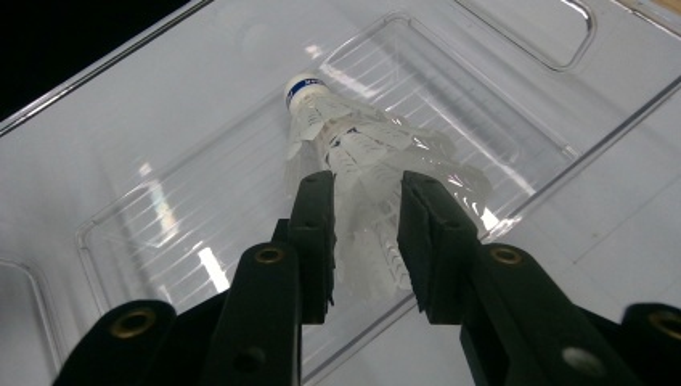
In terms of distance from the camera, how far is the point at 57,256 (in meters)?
0.21

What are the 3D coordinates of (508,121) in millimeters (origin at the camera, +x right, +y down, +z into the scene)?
(94, -40, 195)

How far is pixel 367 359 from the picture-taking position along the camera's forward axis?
162mm

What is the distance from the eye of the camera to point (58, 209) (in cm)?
22.4

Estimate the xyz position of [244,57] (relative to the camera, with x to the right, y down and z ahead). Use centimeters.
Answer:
(-6.7, -9.6, 24.6)

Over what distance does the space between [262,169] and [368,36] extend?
11.6 centimetres

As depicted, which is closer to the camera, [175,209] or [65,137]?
[175,209]

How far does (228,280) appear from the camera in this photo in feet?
0.61

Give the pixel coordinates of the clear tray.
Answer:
(161, 234)

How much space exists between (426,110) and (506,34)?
74 millimetres

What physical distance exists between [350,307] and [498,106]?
0.456ft

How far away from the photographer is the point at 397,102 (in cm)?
21.2

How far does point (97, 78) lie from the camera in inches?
10.37

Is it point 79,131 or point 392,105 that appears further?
point 79,131

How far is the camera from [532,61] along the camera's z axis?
0.21 meters

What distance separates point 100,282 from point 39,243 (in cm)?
5.8

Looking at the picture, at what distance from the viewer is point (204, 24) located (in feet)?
0.87

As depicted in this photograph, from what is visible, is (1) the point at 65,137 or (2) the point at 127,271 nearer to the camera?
(2) the point at 127,271
